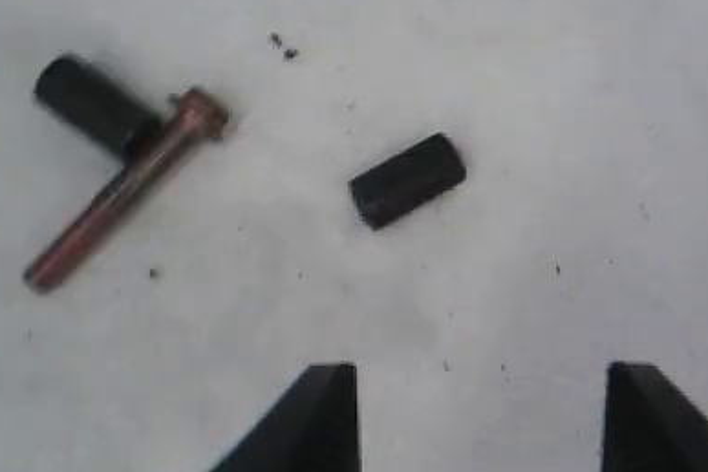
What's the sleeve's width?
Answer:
approximately 1.9 cm
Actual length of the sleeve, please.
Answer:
approximately 3.6 cm
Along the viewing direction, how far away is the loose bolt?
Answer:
approximately 26.3 cm
